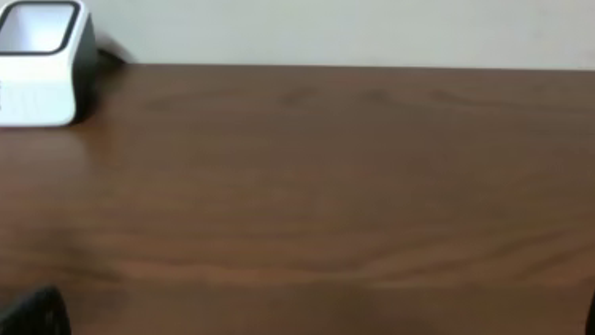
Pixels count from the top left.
<question>Pushing the scanner at <32, 64> from its right side in the image, would it travel toward the middle or the edge of the photo?
[A] the middle
[B] the edge</question>
<answer>[B] the edge</answer>
<question>Would the scanner at <32, 64> have to move rightward in the picture to reach its centre?
[A] no
[B] yes</question>
<answer>[B] yes</answer>
